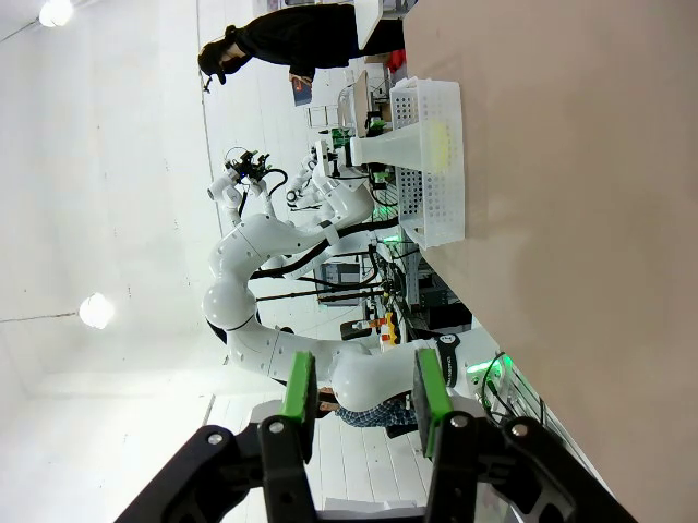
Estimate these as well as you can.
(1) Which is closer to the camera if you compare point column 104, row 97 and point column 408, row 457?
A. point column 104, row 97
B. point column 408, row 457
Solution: B
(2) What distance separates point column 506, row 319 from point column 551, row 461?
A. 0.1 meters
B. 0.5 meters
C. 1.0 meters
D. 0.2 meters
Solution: B
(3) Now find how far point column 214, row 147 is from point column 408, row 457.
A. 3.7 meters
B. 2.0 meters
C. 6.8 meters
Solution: A
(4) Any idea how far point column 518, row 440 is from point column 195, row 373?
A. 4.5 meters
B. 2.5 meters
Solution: A
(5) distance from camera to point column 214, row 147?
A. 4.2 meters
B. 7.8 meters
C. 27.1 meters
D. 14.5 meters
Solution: A
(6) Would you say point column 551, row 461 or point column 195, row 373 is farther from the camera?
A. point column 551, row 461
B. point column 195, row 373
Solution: B
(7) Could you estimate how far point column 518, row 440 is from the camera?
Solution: 0.1 meters
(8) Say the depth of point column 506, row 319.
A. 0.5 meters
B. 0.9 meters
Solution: A
